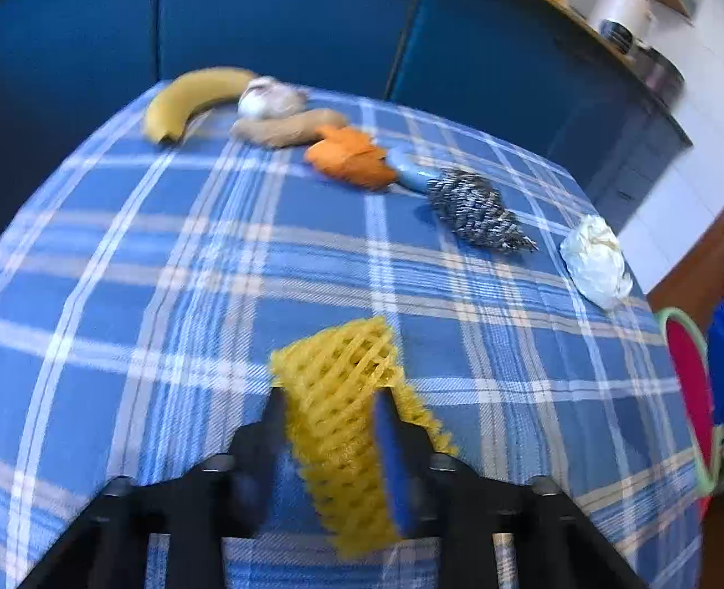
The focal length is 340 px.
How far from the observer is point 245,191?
0.198 m

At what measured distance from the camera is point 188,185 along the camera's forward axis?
191 millimetres

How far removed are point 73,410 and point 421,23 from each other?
0.622 m

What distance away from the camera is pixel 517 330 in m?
0.184

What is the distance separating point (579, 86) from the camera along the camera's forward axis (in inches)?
22.03

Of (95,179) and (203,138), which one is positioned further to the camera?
(203,138)

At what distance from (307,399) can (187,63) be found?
0.518 meters

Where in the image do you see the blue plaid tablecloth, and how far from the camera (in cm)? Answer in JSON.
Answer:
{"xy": [175, 275], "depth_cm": 14.9}

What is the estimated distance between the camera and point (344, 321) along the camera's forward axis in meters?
0.157

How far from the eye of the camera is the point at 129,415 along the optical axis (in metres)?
0.104

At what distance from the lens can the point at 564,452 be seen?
142 millimetres

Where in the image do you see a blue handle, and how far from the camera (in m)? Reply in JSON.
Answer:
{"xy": [412, 171], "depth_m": 0.234}

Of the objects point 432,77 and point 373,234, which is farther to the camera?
point 432,77

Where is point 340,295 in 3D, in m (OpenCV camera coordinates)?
(-0.010, 0.000, 0.166)

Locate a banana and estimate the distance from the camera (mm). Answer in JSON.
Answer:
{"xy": [191, 96], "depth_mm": 230}

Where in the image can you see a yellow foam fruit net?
(342, 430)

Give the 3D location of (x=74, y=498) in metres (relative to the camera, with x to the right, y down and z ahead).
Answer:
(-0.106, 0.076, 0.076)

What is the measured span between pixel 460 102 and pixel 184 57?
488 mm

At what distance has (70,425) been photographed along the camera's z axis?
9.2cm

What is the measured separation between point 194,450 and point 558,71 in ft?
2.735

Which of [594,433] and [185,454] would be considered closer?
[185,454]
